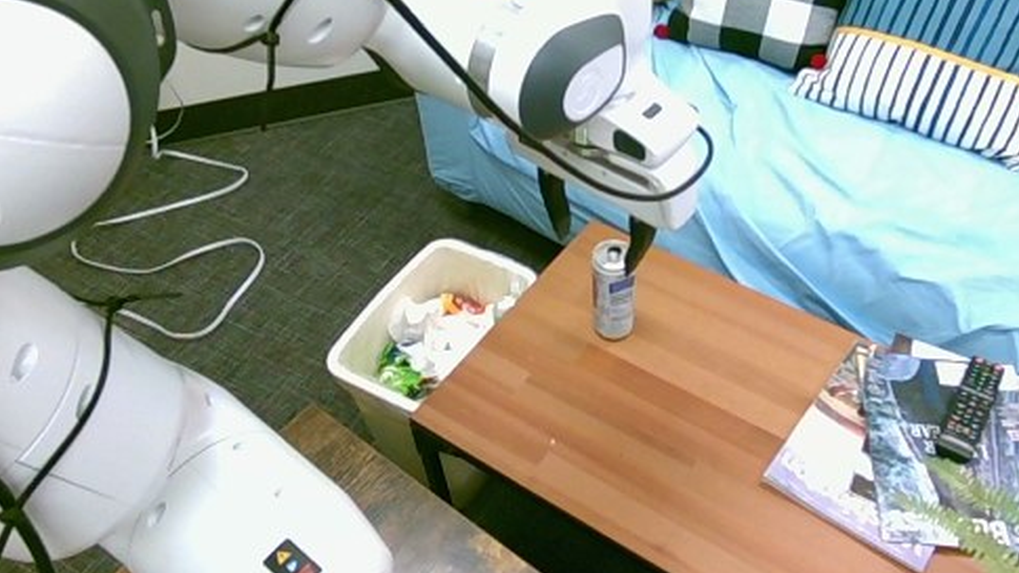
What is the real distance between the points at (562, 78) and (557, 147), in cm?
20.6
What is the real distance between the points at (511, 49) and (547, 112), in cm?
4.8
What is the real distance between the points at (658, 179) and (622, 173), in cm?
4.8
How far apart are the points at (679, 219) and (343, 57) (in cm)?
38.9
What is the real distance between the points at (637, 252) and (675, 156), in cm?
13.6
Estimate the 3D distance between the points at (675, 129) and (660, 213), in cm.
8.1
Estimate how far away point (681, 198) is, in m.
0.711
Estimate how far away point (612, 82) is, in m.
0.607
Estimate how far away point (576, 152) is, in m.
0.754
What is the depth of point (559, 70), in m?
0.561
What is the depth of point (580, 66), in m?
0.566
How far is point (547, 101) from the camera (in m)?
0.569
